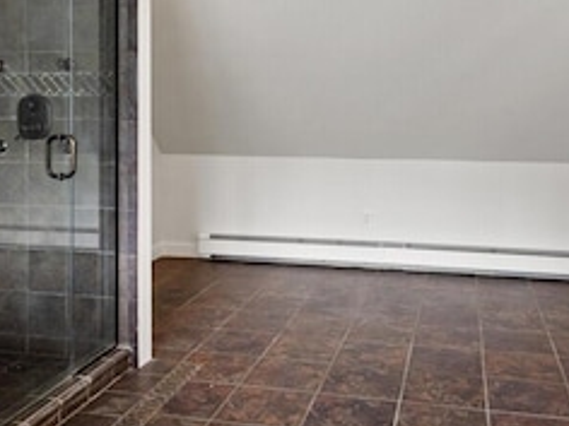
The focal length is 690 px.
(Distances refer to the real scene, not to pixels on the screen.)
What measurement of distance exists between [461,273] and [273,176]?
60.7 inches

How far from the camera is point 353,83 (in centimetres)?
439

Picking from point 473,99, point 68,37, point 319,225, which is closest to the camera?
point 68,37

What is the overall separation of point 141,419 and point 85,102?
144cm

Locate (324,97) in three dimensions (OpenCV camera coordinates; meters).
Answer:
(0.27, -0.80, 4.56)

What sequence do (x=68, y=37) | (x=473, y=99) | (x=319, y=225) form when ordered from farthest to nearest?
(x=319, y=225) → (x=473, y=99) → (x=68, y=37)

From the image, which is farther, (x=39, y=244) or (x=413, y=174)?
(x=413, y=174)

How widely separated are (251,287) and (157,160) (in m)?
1.42

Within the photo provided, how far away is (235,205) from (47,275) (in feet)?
6.94

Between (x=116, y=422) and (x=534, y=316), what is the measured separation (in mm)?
2433

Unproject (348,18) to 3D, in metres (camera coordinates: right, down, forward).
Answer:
(0.38, -1.17, 3.96)

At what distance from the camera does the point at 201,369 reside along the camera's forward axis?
3395 millimetres

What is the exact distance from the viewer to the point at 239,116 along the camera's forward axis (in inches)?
193

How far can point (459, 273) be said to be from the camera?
196 inches

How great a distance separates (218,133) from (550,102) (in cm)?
235

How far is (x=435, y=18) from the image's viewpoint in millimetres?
3868

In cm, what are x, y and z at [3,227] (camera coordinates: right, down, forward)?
(-135, 5, 342)

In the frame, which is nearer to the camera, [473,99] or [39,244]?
[39,244]

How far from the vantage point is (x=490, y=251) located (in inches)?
191

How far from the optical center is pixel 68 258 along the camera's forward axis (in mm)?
3403

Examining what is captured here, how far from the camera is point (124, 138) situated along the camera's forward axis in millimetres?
3274

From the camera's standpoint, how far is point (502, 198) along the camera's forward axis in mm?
4832
